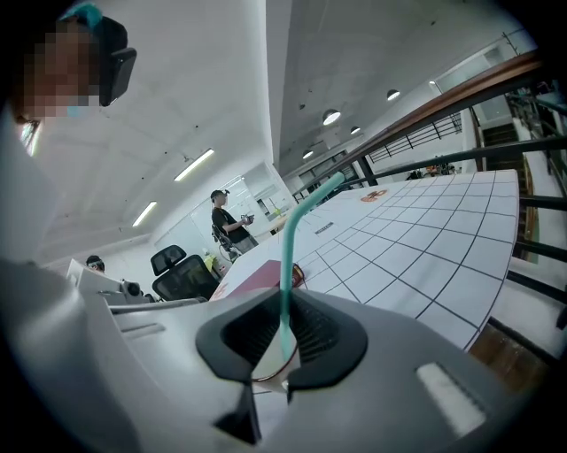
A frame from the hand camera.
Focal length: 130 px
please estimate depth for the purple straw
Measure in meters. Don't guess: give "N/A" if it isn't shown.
N/A

